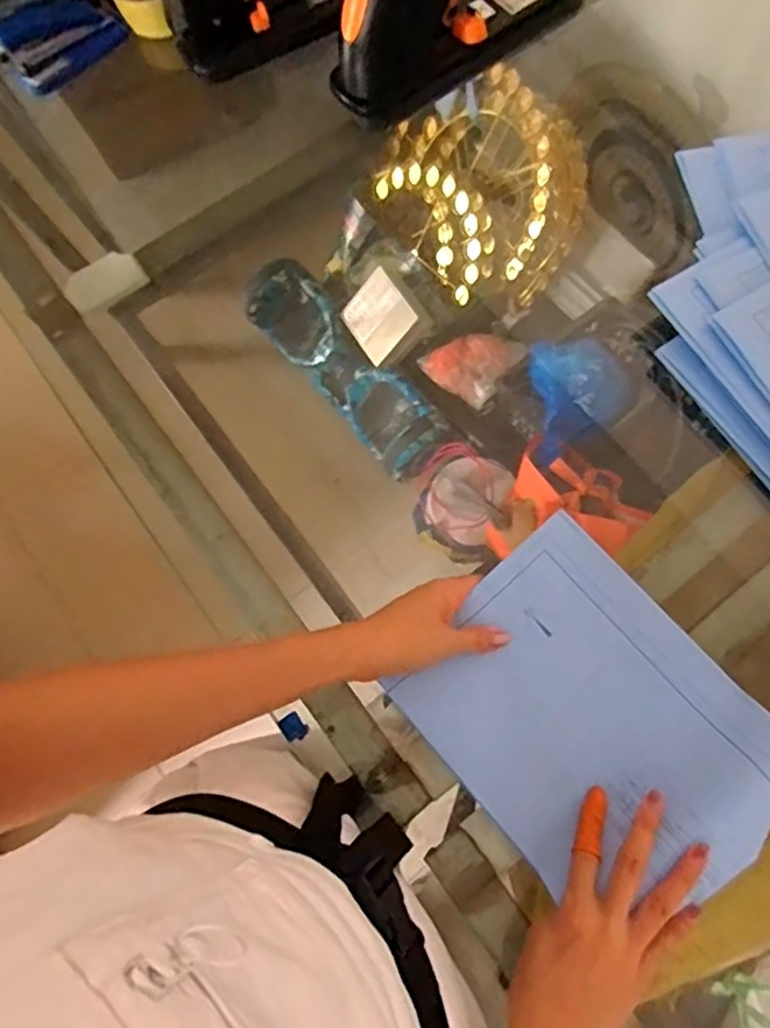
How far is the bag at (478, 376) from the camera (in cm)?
149.6
